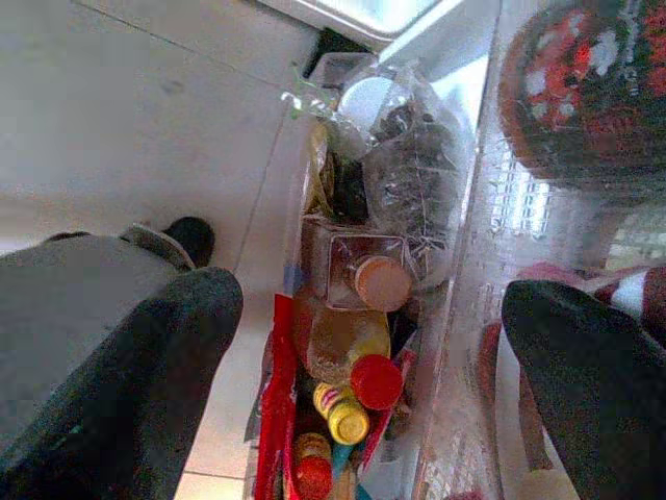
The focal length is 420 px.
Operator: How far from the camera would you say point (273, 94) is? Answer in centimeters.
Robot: 59.6 cm
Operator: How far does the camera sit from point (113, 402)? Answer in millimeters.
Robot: 59 mm
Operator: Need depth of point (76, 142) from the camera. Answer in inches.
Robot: 21.2 in
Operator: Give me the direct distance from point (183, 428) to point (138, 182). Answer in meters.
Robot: 0.559 m
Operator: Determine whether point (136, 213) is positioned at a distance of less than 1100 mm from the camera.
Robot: Yes
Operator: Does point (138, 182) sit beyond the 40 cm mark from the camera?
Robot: Yes
